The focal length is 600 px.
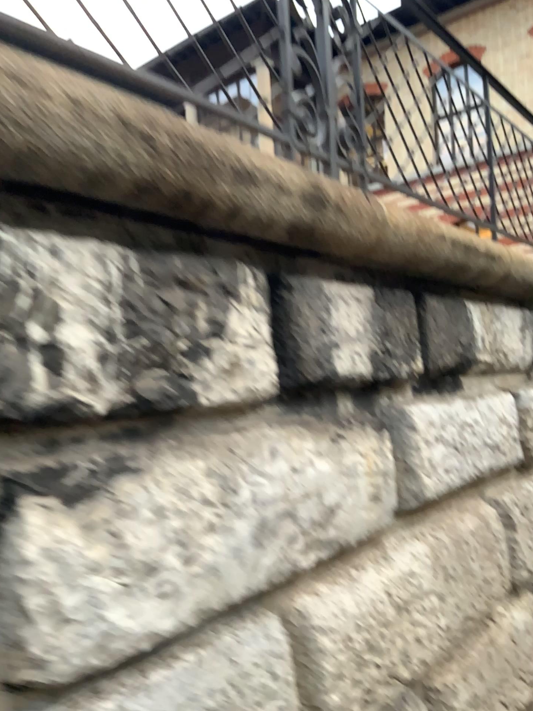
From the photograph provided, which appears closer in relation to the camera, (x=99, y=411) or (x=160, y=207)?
(x=99, y=411)

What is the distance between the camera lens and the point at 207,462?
129 cm

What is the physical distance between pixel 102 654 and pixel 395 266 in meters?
1.55

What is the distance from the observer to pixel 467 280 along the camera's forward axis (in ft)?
7.70

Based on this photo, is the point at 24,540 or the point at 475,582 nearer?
the point at 24,540

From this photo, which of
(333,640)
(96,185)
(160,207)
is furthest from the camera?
(333,640)

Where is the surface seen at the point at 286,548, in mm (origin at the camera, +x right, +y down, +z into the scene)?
(48, 473, 1475)

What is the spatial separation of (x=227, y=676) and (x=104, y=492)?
46cm

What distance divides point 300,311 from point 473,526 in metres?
1.21

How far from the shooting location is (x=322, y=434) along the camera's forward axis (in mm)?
1657

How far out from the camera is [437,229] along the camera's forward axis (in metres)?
2.07

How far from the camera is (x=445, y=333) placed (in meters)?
2.37

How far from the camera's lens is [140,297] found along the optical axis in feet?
3.91

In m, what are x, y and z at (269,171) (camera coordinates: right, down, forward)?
(0.01, -0.41, 1.34)

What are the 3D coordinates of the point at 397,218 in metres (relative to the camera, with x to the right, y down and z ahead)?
(0.41, -0.43, 1.86)

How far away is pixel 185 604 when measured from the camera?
47.1 inches

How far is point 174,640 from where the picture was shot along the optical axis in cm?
120

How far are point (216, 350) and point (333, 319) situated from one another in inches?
20.3

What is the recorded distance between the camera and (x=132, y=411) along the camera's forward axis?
1.20 m

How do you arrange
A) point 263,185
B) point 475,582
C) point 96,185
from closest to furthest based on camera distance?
point 96,185 → point 263,185 → point 475,582

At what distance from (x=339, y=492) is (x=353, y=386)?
372mm

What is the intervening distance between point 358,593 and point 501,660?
110 cm

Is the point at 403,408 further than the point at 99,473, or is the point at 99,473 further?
the point at 403,408
